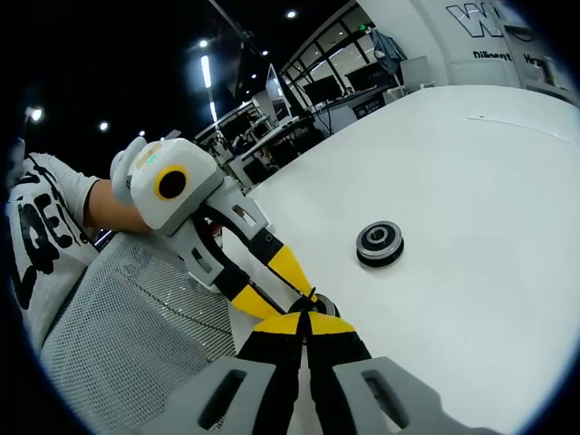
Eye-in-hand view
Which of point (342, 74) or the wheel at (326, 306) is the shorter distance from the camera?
The wheel at (326, 306)
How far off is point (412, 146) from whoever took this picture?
About 27.6 cm
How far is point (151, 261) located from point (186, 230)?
About 15.3 cm
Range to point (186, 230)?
About 14.5 cm
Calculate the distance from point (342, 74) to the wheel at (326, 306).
About 451.9 cm
